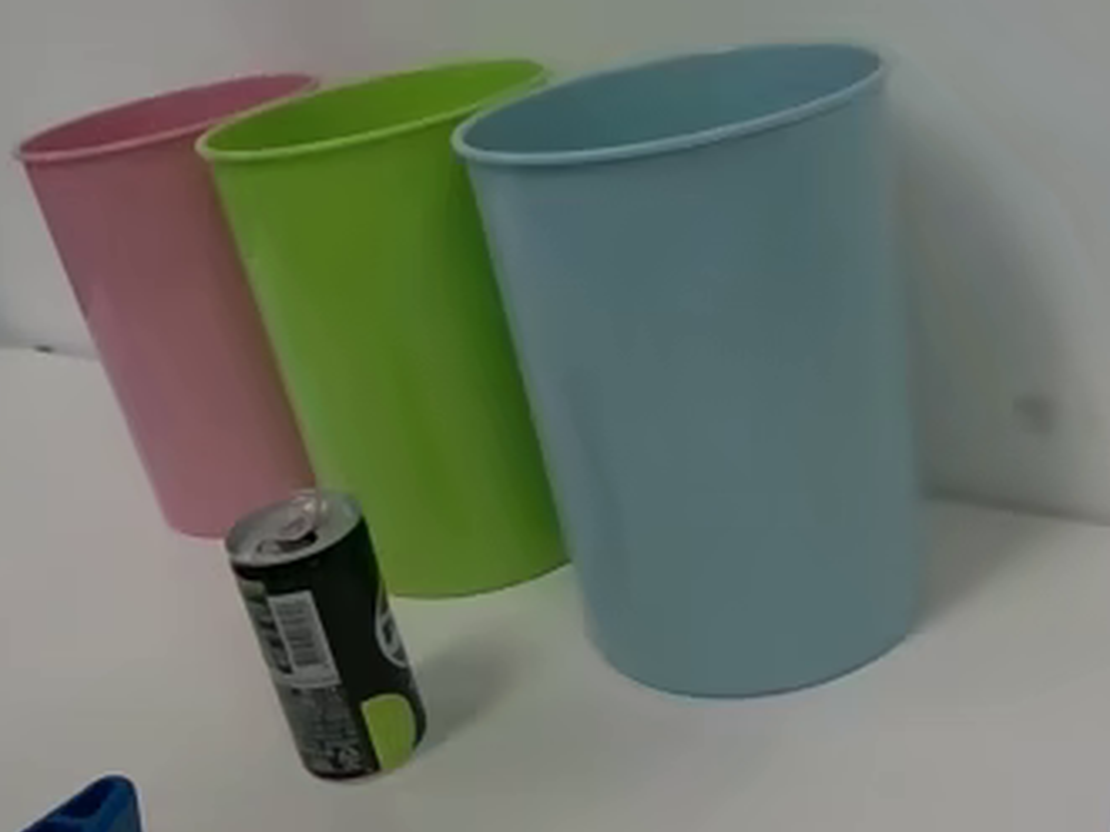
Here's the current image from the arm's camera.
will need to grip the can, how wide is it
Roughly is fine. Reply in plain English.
Close to 49 millimetres.
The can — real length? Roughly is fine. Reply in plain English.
Estimated 112 millimetres.
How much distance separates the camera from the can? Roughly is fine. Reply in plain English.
486 millimetres from the camera.
